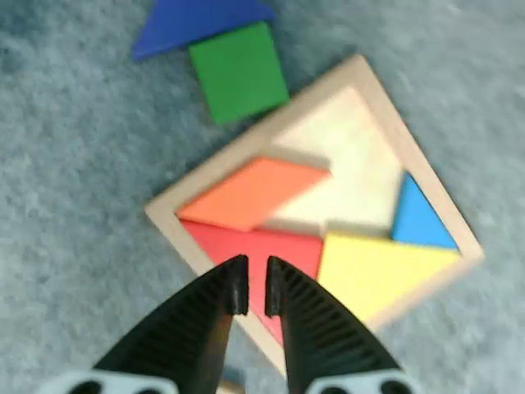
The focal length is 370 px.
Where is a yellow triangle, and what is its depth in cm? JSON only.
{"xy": [376, 271], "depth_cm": 18.4}
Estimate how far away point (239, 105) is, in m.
0.165
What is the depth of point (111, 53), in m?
0.165
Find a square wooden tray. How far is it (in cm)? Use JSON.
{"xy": [252, 132], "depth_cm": 16.7}
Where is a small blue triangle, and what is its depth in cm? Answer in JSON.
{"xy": [417, 222], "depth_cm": 18.2}
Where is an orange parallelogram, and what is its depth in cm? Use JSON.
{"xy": [253, 192], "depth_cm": 17.2}
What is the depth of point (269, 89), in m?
0.165
